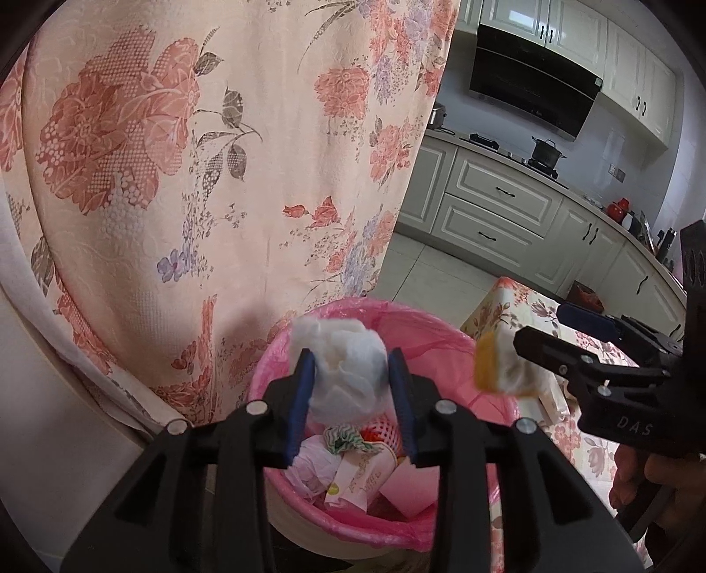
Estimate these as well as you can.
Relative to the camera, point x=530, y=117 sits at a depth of 1.412 m.
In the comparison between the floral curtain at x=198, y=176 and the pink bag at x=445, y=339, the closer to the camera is the floral curtain.
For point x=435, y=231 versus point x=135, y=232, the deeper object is point x=435, y=231.
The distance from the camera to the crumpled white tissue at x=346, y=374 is 0.115 m.
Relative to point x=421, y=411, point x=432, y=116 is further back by 1.398 m.
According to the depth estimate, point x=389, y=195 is 0.570 m from the camera.
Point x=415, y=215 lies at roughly 1.794 m from the camera.
